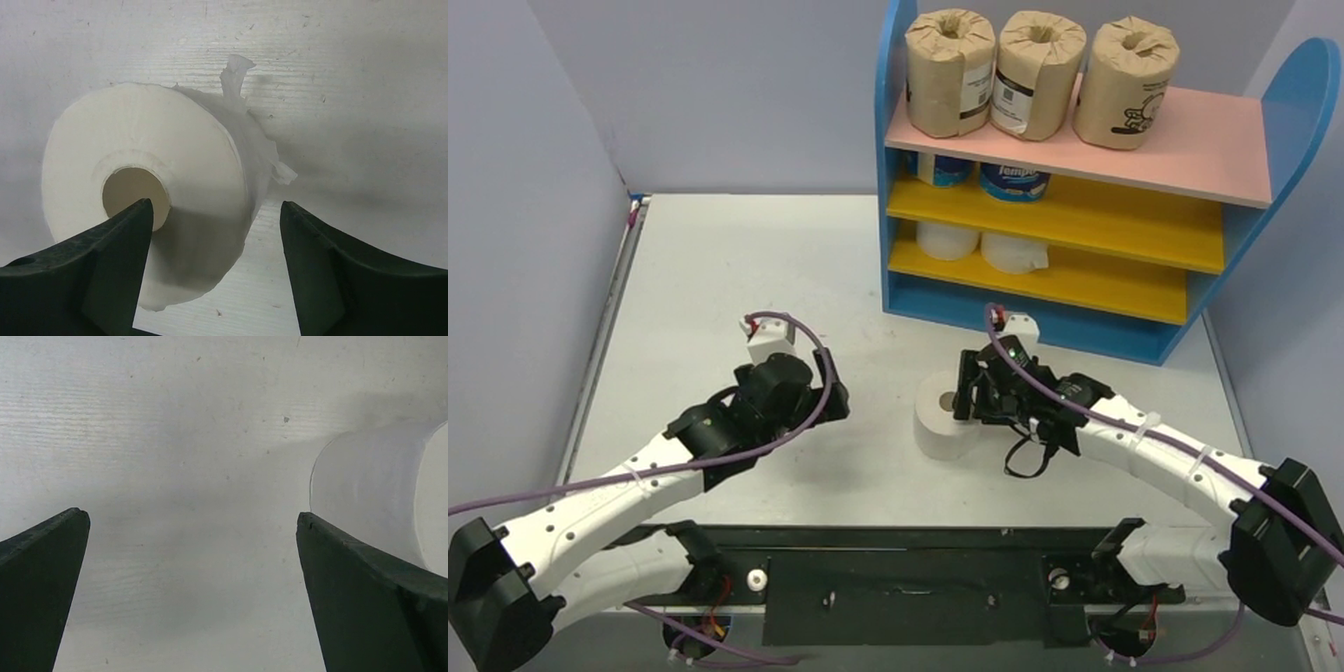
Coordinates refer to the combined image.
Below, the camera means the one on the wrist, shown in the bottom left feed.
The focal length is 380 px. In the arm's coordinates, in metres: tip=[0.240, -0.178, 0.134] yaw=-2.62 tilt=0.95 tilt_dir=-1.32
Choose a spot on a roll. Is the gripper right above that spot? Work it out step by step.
Roll: at (392, 493)
Where the gripper would land: (136, 502)
Gap right in the image ≈ 0.143 m
Gap up in the image ≈ 0.009 m
Image right, in the arm's axes = (cos(yaw), sin(yaw)) = (cos(-2.62), sin(-2.62)) = (-0.867, -0.498)
Image up, in the arm's axes = (-sin(yaw), cos(yaw)) = (0.498, -0.867)
Move = gap right * image right + gap up * image up = 0.143 * (-0.867, -0.498) + 0.009 * (0.498, -0.867) = (-0.119, -0.079) m
Target = tip + move = (0.240, -0.178) + (-0.119, -0.079) = (0.121, -0.257) m
Distance to move = sqrt((-0.119)^2 + (-0.079)^2) = 0.143 m
Lined up (within 0.02 m)? 0.143 >= 0.02, so no
